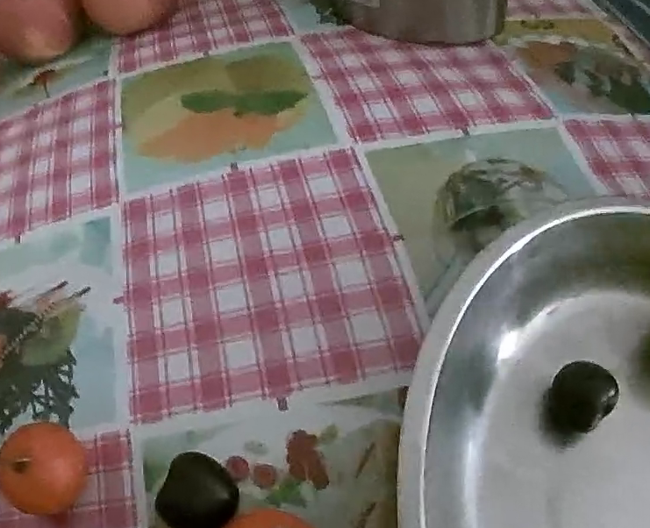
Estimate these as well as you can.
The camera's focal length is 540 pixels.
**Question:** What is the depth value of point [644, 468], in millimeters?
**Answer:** Around 181 millimeters

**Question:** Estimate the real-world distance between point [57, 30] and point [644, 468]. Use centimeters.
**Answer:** Around 45.9 centimeters

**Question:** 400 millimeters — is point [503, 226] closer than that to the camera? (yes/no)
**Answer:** Yes

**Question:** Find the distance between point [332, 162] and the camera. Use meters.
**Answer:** Around 0.276 meters

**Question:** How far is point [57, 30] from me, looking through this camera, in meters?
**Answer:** Around 0.362 meters

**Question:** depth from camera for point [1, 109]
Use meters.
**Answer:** Around 0.350 meters

